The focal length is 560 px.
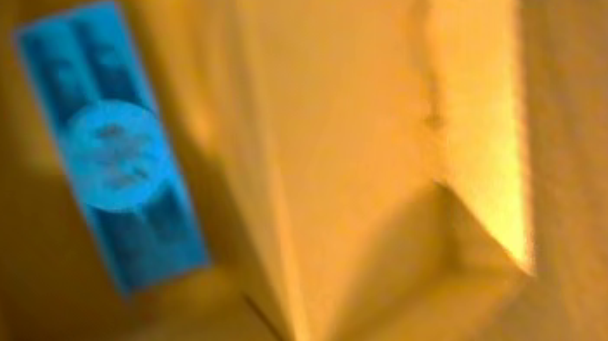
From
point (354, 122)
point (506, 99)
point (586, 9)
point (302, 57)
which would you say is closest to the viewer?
point (302, 57)

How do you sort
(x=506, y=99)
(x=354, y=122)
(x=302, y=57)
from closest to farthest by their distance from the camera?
(x=302, y=57), (x=354, y=122), (x=506, y=99)

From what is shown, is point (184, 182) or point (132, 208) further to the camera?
point (184, 182)

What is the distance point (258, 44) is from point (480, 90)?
0.12 meters

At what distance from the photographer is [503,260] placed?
12.15 inches

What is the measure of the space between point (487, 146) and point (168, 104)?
16.6cm

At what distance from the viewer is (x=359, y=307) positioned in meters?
0.26

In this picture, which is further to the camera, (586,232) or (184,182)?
(586,232)

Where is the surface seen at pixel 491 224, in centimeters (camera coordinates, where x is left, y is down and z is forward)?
(-9.6, 2.9, 31.0)

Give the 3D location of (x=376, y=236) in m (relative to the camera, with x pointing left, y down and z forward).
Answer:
(-0.033, 0.031, 0.272)

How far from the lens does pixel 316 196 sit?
24.4 cm

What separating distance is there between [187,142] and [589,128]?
263mm

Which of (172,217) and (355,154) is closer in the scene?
(355,154)

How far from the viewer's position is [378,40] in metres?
0.27

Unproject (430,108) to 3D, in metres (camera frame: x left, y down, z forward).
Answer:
(-0.064, -0.032, 0.307)

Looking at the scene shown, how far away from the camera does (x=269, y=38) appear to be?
227 millimetres

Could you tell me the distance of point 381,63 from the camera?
0.906 feet

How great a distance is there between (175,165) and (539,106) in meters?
0.23

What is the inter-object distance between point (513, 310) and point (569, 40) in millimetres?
177

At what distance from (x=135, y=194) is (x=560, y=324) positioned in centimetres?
30.7

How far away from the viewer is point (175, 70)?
300 millimetres

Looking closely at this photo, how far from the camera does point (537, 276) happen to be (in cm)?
39.7

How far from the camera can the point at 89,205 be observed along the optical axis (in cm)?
26.5
